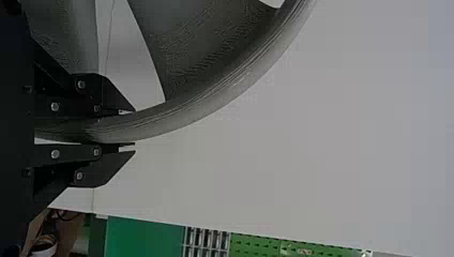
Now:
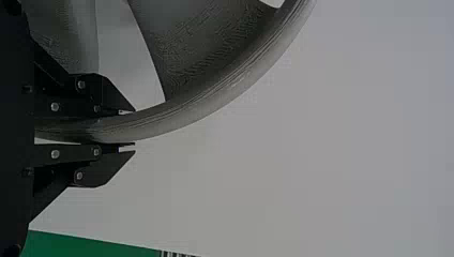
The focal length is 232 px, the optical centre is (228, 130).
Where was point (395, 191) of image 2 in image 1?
[409, 182]
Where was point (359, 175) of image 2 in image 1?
[381, 170]
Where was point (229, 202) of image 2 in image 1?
[285, 193]
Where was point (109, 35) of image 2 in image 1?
hidden
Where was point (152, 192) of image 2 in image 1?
[225, 186]
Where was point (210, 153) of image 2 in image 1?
[270, 156]
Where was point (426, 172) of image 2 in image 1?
[432, 168]
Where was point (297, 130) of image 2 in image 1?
[334, 137]
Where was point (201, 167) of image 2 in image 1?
[263, 167]
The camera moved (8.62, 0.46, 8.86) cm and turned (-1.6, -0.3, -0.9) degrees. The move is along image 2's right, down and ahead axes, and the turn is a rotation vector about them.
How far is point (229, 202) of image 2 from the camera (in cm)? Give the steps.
In image 1: (285, 193)
Lens distortion: small
With the camera's turn undone = (285, 193) rotated by (1.6, 0.3, 0.9) degrees = (285, 187)
Disparity in x = 285 - 229 = 56 px
Pixels from centre = 285 - 228 = 57 px
Depth = (focal length · move right - pixels from centre · move ahead) / disparity = (232 · 8.62 - 57 · 8.86) / 56 = (1999.84 - 505.02) / 56 = 1494.82 / 56 = 26.7 cm
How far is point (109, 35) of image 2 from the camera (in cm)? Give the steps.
In image 1: hidden, so can't triangulate
Depth ≈ 26.6 cm
